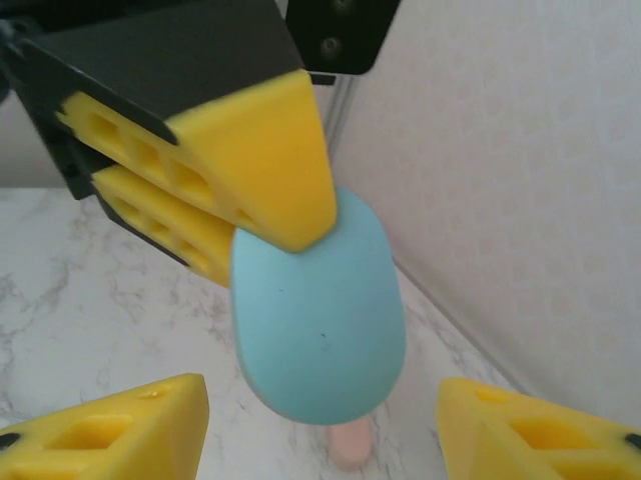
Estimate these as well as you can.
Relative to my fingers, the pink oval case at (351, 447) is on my right.
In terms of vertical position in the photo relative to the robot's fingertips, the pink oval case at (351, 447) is further down.
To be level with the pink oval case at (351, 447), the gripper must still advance 183 mm.
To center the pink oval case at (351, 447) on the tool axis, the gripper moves 27 mm to the right and 266 mm down.
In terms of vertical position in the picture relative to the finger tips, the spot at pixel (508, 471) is further down.
